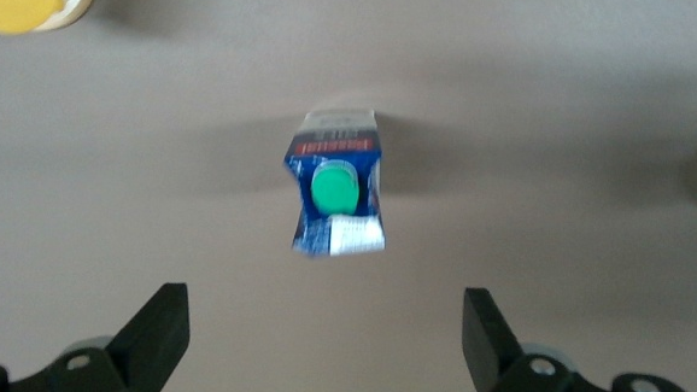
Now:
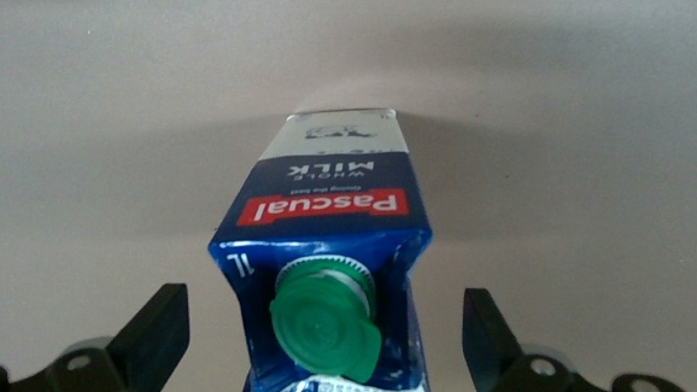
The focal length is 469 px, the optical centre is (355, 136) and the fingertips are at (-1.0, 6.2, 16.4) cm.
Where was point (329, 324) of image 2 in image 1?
[337, 188]
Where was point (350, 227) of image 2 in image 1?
[346, 153]
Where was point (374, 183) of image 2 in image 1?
[357, 138]
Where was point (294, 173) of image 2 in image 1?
[317, 136]
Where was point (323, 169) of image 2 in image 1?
[332, 134]
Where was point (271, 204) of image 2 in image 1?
[309, 144]
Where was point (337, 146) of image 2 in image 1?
[338, 125]
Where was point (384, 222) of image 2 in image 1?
[361, 150]
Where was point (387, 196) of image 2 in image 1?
[363, 141]
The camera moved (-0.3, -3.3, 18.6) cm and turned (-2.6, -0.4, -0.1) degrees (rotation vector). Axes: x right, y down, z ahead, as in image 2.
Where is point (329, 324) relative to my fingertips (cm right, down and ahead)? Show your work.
Match in image 1: (337, 188)
Lens distortion: small
Without the rotation = (337, 188) rotated by (2.6, 0.4, 0.1) degrees = (340, 167)
Shift in y = 167 - 324 = -157 px
Pixels from centre = 167 - 136 = 31 px
Depth = (focal length * move down - pixels from centre * move ahead) / shift = (469 * (-3.3) - 31 * 18.6) / (-157) = (-1547.7 - 576.6) / (-157) = -2124.3 / (-157) = 13.5 cm
Right of the camera = (x - centre x) * depth / focal length = (329 - 355) * 13.5 / 469 = -0.7 cm
Down from the camera = (y - centre y) * depth / focal length = (324 - 136) * 13.5 / 469 = 5.4 cm
From the fingertips = (right, down, depth) - fingertips = (-0.7, 5.4, 13.5) - (-1.0, 6.2, 16.4) = (0.3, -0.8, -2.9) cm
If I closed now, would that point be between the fingertips? maybe
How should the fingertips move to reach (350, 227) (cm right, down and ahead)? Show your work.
Match in image 1: (346, 153)
Lens distortion: small
Without the rotation = (346, 153) rotated by (2.6, 0.4, 0.1) degrees = (349, 132)
Shift in y = 132 - 227 = -95 px
Pixels from centre = 132 - 136 = -4 px
Depth = (focal length * move down - pixels from centre * move ahead) / shift = (469 * (-3.3) - (-4) * 18.6) / (-95) = (-1547.7 - (-74.4)) / (-95) = -1473.3 / (-95) = 15.5 cm
Right of the camera = (x - centre x) * depth / focal length = (350 - 355) * 15.5 / 469 = -0.2 cm
Down from the camera = (y - centre y) * depth / focal length = (227 - 136) * 15.5 / 469 = 3.0 cm
From the fingertips = (right, down, depth) - fingertips = (-0.2, 3.0, 15.5) - (-1.0, 6.2, 16.4) = (0.8, -3.2, -0.9) cm
If I closed now, would that point be between the fingertips? no
